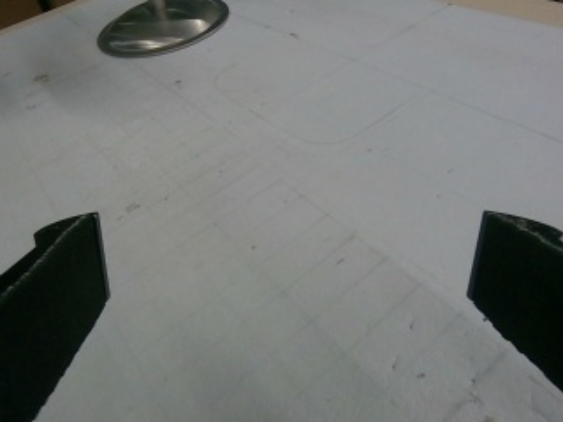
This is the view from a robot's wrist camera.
**Question:** How far into the scene is the point at x=2, y=74, counting from the camera? Roughly is fine. Use a full sentence.
**Answer:** By my estimate, the point at x=2, y=74 is 375 mm from the camera.

**Question:** what is distance of the point at x=106, y=67 to the camera
Roughly is fine. Use a full sentence.
**Answer:** The point at x=106, y=67 appears at a camera distance of 357 mm.

**Question:** When you look at this photo, can you tell me which of the two, the point at x=164, y=276 or the point at x=160, y=211, is positioned farther away from the camera that took it? Use a full sentence.
**Answer:** Comparing the point at x=164, y=276 with the point at x=160, y=211, the object at greater depth is the point at x=160, y=211.

**Question:** What's the depth to the point at x=150, y=312? Roughly is fine. Tell me briefly.
**Answer:** The depth of the point at x=150, y=312 is 178 mm.

**Question:** Ranking the point at x=505, y=29 and the point at x=238, y=123 by distance from the camera, which comes out farther? Use a full sentence.
**Answer:** Given the point at x=505, y=29 and the point at x=238, y=123, the farther one from the lens is the point at x=505, y=29.

**Question:** How far apart, point to point, are the point at x=2, y=74 and the point at x=106, y=67? Roughly is fine. Use a full sentence.
**Answer:** The distance of the point at x=2, y=74 from the point at x=106, y=67 is about 125 mm.

**Question:** how far is the point at x=238, y=123 from the point at x=164, y=276 in real life
Roughly is fine. Reply in plain English.
**Answer:** Straight-line distance, the point at x=164, y=276 to the point at x=238, y=123: 130 mm.

